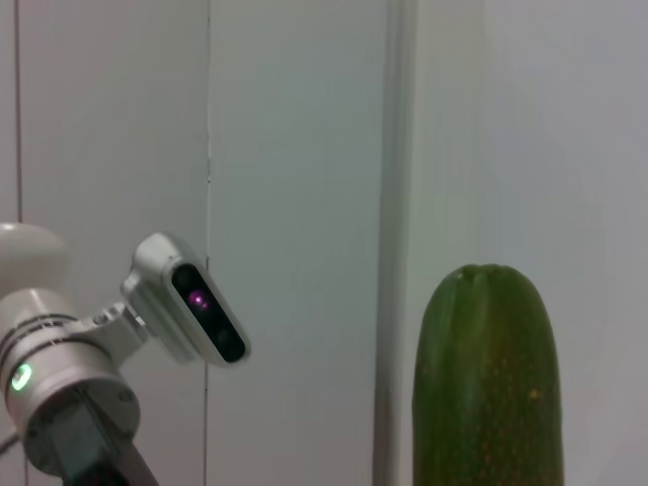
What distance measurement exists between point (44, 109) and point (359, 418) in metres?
0.987

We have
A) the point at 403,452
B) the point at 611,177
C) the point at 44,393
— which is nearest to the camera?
the point at 44,393

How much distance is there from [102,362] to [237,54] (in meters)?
1.136

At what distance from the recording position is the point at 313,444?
145.6 centimetres

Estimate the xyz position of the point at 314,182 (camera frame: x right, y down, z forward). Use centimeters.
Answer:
(-3.7, -13.9, 137.0)

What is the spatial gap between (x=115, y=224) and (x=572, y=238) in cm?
105.6

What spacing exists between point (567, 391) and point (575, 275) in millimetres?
121

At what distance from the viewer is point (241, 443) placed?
4.809ft

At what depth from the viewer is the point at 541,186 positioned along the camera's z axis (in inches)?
26.92

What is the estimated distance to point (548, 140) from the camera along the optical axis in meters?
0.668

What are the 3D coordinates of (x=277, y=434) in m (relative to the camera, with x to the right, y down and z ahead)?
(-0.126, 0.451, 1.460)

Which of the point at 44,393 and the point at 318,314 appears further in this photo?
the point at 318,314

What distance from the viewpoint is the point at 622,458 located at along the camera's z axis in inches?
21.57

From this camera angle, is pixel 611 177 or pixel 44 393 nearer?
pixel 44 393

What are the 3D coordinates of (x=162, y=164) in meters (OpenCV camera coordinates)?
(-0.378, -0.181, 1.382)

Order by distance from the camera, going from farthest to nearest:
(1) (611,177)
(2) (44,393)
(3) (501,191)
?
(3) (501,191), (1) (611,177), (2) (44,393)

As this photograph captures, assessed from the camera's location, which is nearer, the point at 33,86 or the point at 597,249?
the point at 597,249

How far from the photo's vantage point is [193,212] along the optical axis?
1398 millimetres

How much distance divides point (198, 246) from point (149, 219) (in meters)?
0.126

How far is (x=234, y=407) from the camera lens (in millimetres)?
1453

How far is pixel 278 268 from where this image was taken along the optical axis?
139.5cm

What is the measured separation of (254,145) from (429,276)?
51.9 centimetres

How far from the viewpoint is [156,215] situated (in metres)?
1.394
